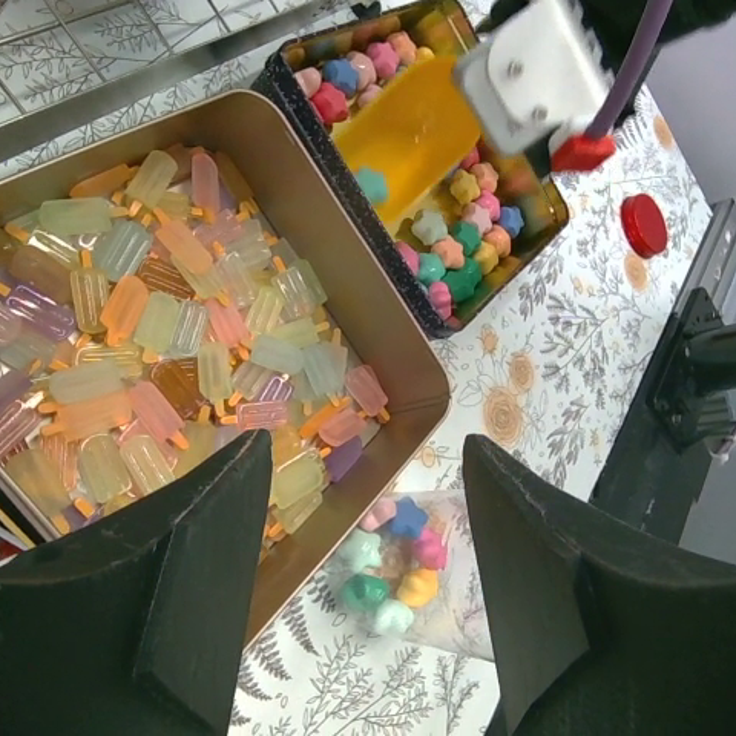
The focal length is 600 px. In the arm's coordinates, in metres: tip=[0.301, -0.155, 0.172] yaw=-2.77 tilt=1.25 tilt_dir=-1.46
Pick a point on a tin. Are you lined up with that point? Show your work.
Tin: at (345, 230)
Going straight down, the gripper lands at: (167, 488)
Offset right in the image ≈ 0.058 m
Offset up in the image ≈ 0.123 m
Image right, in the arm's axes = (cos(yaw), sin(yaw)) = (cos(-2.77), sin(-2.77)) = (-0.932, -0.363)
Image up, in the arm's axes = (-sin(yaw), cos(yaw)) = (0.363, -0.932)
Move = offset right * image right + offset up * image up = 0.058 * (-0.932, -0.363) + 0.123 * (0.363, -0.932) = (-0.009, -0.136) m
Goal = tip + move = (0.301, -0.155) + (-0.009, -0.136) = (0.292, -0.291) m
Length of the move = sqrt((-0.009)^2 + (-0.136)^2) = 0.136 m
Lined up (within 0.02 m)? 0.136 >= 0.02, so no
